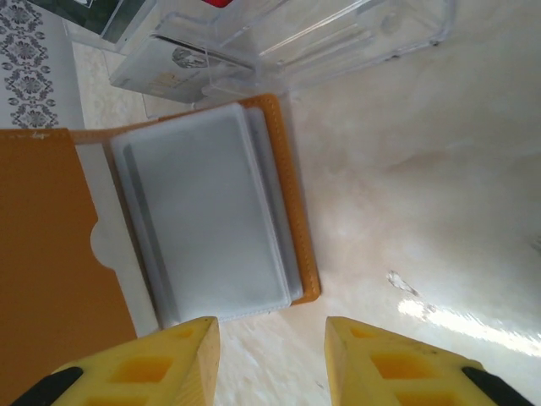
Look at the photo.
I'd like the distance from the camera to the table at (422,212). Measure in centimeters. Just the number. 11.8
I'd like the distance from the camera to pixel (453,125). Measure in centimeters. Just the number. 10.5
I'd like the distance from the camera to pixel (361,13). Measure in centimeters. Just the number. 12.5
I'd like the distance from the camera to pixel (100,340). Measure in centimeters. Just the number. 12.3
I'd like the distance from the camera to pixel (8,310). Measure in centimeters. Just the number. 10.4
